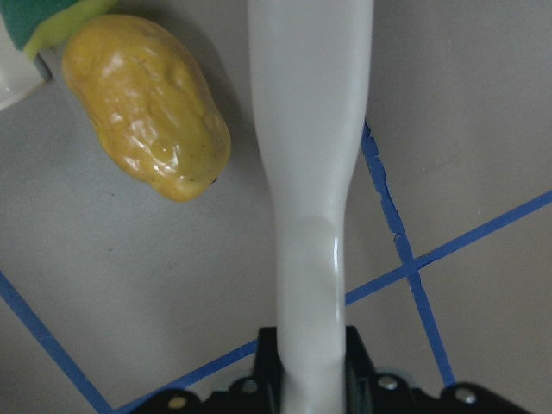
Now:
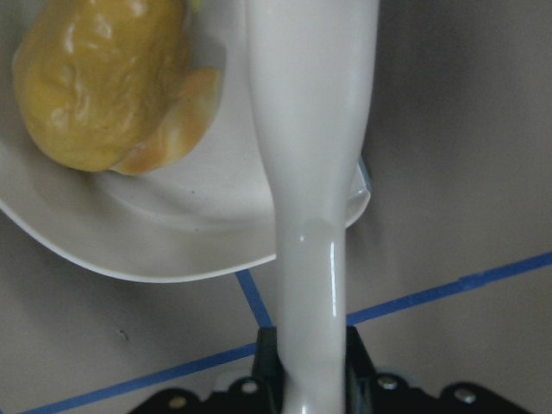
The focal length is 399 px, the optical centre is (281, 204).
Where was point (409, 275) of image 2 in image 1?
hidden
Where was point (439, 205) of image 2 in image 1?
hidden
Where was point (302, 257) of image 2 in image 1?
moved
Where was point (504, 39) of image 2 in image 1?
hidden
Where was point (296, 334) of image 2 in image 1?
moved
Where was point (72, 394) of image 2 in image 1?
out of view
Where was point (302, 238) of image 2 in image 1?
moved
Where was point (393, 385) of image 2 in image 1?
on the gripper
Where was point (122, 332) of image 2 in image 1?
out of view
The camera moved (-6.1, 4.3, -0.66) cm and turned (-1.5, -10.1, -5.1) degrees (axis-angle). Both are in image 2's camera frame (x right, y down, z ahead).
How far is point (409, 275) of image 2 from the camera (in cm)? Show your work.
Match in image 1: hidden, so can't triangulate
Depth by eye ≈ 28.3 cm
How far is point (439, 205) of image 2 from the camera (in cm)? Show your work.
Match in image 1: hidden, so can't triangulate
Depth by eye ≈ 26.6 cm
